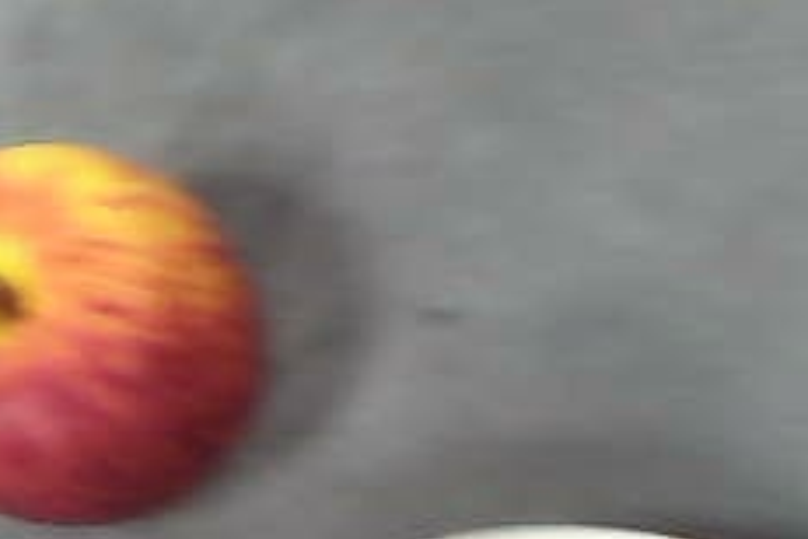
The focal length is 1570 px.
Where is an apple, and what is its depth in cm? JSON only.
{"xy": [54, 309], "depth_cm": 27.2}
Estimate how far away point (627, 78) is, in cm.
31.4
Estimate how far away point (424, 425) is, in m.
0.315
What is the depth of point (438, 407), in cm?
31.5
